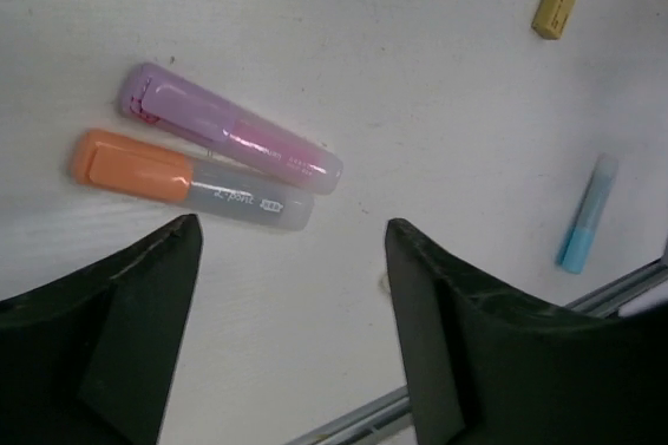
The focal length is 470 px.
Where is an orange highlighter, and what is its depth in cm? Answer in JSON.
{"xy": [110, 161], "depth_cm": 18.0}
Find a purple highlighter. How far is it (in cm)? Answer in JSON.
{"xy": [157, 96], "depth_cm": 18.4}
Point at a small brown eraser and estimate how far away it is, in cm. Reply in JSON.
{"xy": [558, 1], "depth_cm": 32.5}
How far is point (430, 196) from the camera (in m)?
0.32
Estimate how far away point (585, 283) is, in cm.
50.6
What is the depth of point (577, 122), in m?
0.41
